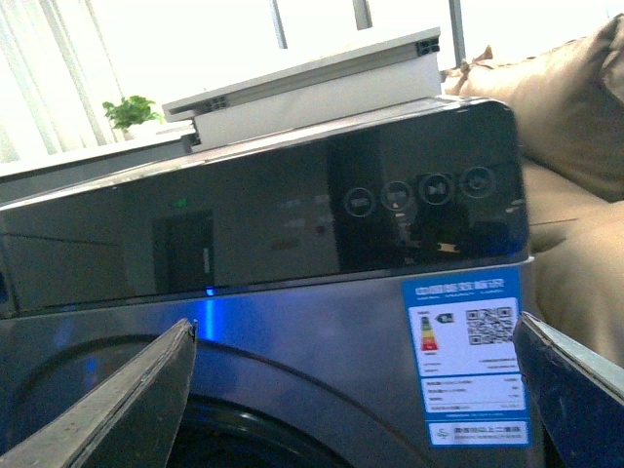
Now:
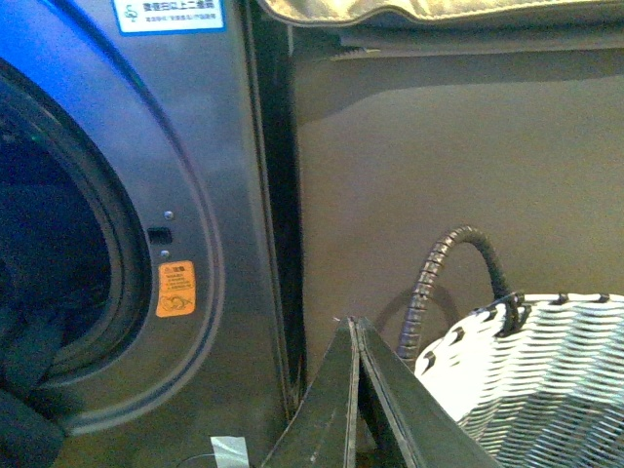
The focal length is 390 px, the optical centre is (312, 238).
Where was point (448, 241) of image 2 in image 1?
out of view
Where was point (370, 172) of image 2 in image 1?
out of view
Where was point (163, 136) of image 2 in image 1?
out of view
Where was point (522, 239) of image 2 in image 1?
out of view
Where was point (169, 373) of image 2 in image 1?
out of view
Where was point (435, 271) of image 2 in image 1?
out of view
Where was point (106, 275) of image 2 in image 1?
out of view
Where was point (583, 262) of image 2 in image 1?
out of view
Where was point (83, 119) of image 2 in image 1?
out of view
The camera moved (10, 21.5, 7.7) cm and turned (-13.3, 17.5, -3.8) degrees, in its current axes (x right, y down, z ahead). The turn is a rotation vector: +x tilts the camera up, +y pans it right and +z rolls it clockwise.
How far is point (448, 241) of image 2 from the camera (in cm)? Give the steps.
In image 1: out of view, so can't triangulate
Estimated depth ≈ 22.4 cm
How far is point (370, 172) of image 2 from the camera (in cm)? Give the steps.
In image 1: out of view, so can't triangulate
Estimated depth ≈ 31.3 cm
